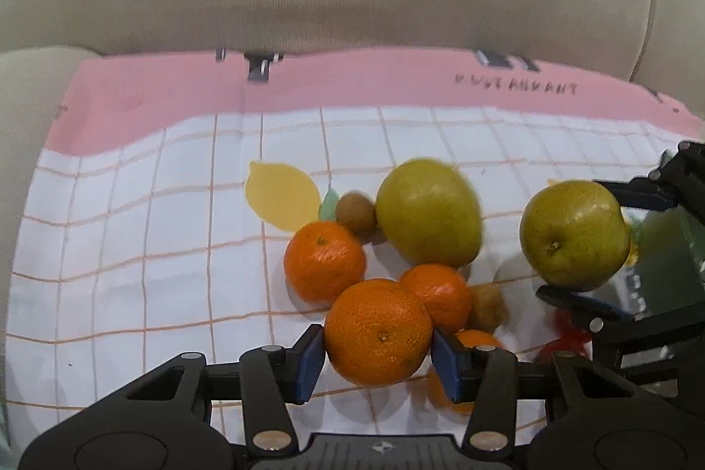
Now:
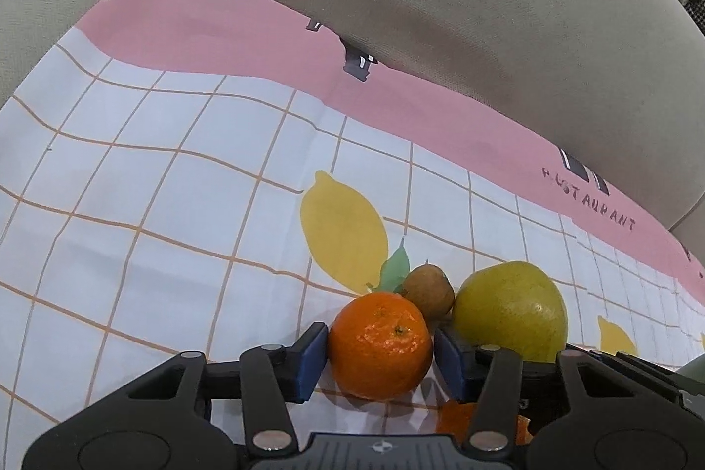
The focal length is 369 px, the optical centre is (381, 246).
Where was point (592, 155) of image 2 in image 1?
[513, 44]
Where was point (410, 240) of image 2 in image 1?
[336, 182]
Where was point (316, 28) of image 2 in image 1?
[223, 55]
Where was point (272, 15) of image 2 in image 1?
[183, 64]
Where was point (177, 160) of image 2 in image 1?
[152, 204]
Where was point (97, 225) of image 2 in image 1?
[117, 269]
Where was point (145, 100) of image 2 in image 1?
[117, 175]
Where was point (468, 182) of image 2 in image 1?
[379, 116]
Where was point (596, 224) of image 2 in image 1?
[529, 102]
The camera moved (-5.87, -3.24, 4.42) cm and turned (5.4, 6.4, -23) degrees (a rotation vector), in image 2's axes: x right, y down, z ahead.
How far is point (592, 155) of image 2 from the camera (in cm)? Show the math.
Same point in image 1: (513, 44)
Lens distortion: too large to triangulate
Depth by eye ≈ 38.4 cm
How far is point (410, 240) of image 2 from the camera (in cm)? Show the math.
Same point in image 1: (336, 182)
Lens distortion: small
With the camera's turn undone = (336, 182) rotated by (-5.4, -6.4, 23) degrees = (317, 195)
Disparity in x = 317 - 410 = -93 px
Pixels from centre = 317 - 381 = -64 px
Depth = (focal length · move right - pixels from centre · move ahead) / disparity = (369 · (-5.87) - (-64) · 4.42) / (-93) = (-2166.03 - (-282.88)) / (-93) = -1883.15 / (-93) = 20.2 cm
